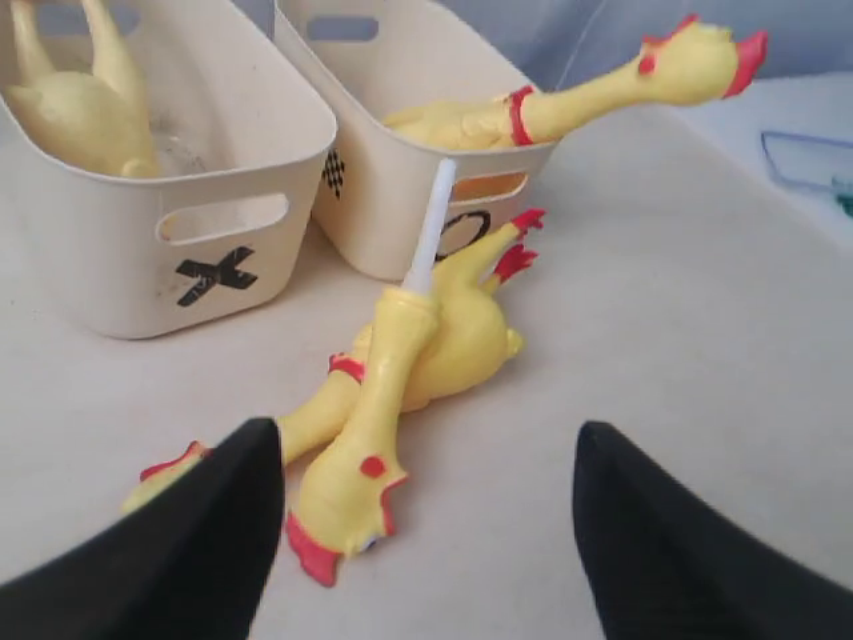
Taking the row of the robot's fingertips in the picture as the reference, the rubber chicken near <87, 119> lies above it.
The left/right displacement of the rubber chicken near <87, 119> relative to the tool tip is 21.3 centimeters to the left.
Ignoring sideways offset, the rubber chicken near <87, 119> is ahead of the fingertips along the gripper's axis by 32.5 centimeters.
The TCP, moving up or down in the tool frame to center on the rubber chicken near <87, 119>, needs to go 2.6 centimeters up.
